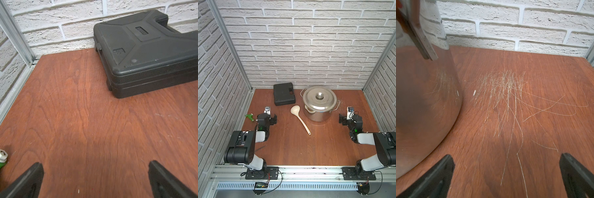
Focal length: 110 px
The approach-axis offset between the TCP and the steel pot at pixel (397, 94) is 1.0 inches.
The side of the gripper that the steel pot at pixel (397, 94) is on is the left.
